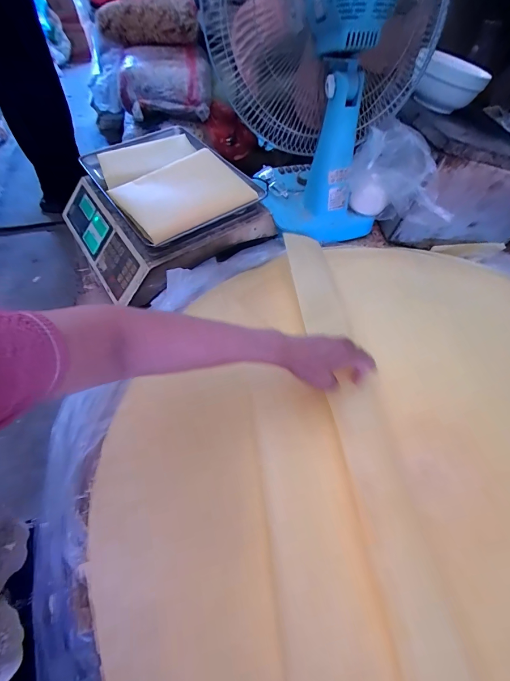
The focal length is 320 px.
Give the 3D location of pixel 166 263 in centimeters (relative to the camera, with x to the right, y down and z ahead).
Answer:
(-14.7, -12.9, 53.4)

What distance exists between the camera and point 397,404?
45.2 centimetres

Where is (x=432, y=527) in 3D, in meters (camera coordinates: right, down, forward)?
(0.206, 0.217, 0.373)

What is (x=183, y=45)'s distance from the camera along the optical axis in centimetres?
126.6

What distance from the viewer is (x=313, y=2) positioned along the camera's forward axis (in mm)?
493

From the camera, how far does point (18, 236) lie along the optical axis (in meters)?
1.387

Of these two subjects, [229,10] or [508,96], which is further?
[508,96]

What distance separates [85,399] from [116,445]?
0.083 metres

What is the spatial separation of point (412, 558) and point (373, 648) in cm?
9.4

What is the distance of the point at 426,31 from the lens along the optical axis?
59.4 cm

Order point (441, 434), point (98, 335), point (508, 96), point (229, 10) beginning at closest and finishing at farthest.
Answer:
1. point (98, 335)
2. point (441, 434)
3. point (229, 10)
4. point (508, 96)

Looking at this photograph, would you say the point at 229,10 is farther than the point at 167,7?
No

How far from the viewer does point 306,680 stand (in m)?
0.304

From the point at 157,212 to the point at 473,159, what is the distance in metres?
0.568

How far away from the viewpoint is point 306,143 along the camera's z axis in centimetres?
65.0

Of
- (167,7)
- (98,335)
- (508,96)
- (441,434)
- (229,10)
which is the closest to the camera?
(98,335)

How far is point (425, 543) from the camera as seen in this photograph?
36.3 centimetres

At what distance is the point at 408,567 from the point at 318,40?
77.4 cm

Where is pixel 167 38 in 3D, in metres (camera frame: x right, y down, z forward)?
(-0.349, -1.202, 1.282)

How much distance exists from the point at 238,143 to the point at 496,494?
1.494 metres

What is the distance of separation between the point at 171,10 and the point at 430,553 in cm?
177.1

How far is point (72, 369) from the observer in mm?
306

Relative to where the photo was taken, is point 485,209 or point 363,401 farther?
point 485,209
